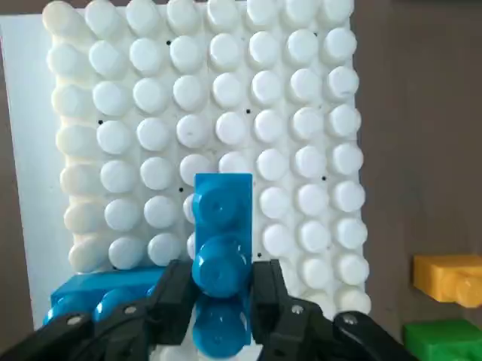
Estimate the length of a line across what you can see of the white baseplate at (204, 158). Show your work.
True size ≈ 24.0 cm
Edges: (65, 166), (360, 151)
Size in the image = √((360 - 65)² + (166 - 151)²) = 295 px
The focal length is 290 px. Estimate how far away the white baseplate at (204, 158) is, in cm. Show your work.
Distance from the camera = focal length × true size / size in the image = 290 × 24.0 / 295 = 23.6 cm
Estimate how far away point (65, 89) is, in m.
0.228
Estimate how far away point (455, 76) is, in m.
0.282
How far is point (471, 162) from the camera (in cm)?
28.7
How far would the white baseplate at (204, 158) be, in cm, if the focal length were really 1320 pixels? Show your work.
Distance from the camera = focal length × true size / size in the image = 1320 × 24.0 / 295 = 107.4 cm
